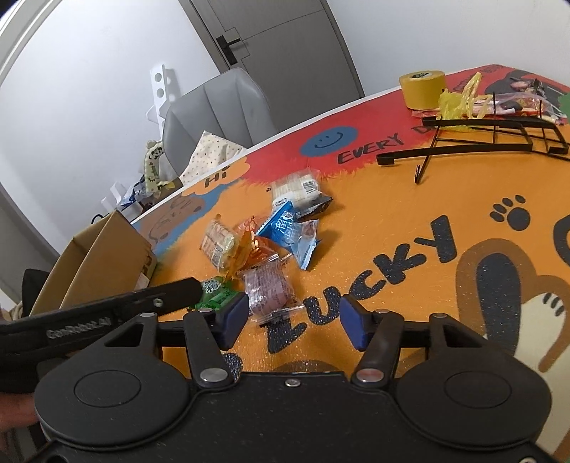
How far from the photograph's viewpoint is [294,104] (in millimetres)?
1775

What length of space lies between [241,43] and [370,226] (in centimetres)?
180.0

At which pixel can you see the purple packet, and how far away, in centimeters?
(267, 289), 20.3 centimeters

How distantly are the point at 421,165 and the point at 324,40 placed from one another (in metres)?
1.77

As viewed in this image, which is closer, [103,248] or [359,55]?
[103,248]

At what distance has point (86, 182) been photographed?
69.77 inches

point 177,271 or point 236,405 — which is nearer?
point 236,405

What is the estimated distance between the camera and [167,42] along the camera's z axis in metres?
1.31

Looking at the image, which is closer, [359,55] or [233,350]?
[233,350]

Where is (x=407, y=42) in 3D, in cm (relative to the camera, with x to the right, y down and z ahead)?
(49.0, -82.7, 84.2)

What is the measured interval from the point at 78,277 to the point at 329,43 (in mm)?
1956

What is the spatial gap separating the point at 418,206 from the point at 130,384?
0.807 ft

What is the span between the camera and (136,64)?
134.2 centimetres

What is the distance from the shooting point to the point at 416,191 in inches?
9.45

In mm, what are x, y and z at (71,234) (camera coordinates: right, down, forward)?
(-2281, -9, 2039)

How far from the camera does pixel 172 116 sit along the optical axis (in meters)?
0.94

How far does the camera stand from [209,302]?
20.6cm

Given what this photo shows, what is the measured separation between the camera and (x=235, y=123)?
0.96 meters
